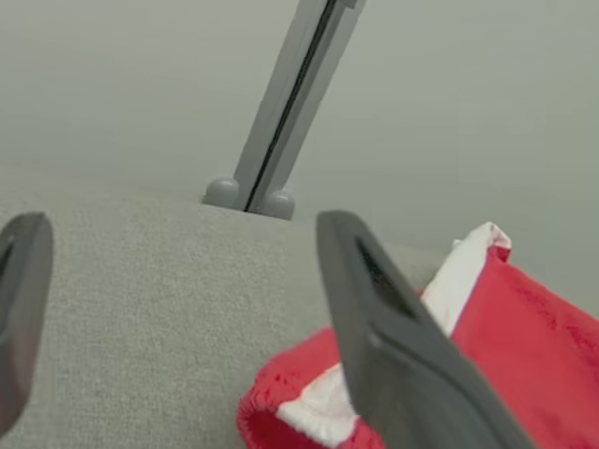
distance from camera to pixel (522, 315)?
1. 402 mm 2. 881 mm 3. 1930 mm
1.
What's the distance from my viewpoint to pixel (546, 417)?
1. 314 mm 2. 650 mm
1.
How far does pixel (590, 270) sit from pixel (208, 183)?
1. 1810 mm 2. 3258 mm 3. 1006 mm 4. 559 mm
4.
Length of the straight line joining pixel (224, 300) and pixel (64, 50)?
1. 434 mm 2. 753 mm
1.
Compute the depth of pixel (224, 300) in camera coordinates.
1. 217 mm 2. 342 mm
2.
